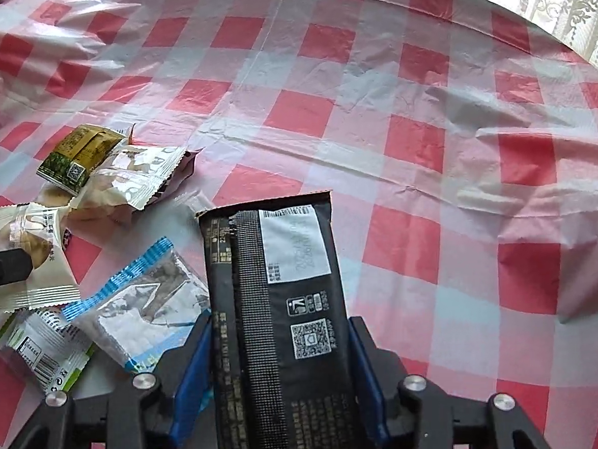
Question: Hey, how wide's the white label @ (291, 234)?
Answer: 1.0in

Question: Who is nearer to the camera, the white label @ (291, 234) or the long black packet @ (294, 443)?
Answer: the long black packet

